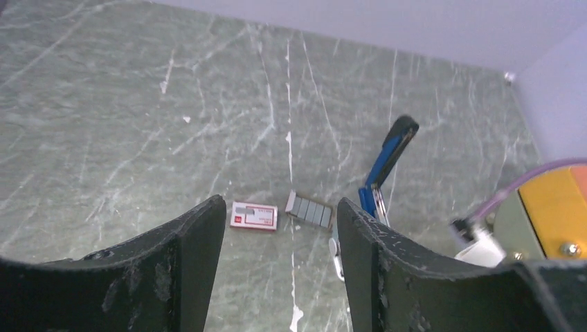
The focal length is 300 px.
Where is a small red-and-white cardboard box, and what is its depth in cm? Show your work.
Pixel: (253, 216)
Endpoints: (232, 214), (277, 218)
Apparent size = sqrt((277 - 232)^2 + (218 - 214)^2) = 45 px
True size ≈ 6.7 cm
Distance from the camera = focal length * true size / apparent size = 300 * 6.7 / 45 = 44.7 cm
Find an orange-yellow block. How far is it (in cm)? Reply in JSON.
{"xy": [553, 194], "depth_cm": 45.0}
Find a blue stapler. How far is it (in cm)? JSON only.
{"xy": [404, 128], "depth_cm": 41.8}
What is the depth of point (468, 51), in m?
0.75
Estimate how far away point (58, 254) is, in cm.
38.1
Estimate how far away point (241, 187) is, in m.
0.48
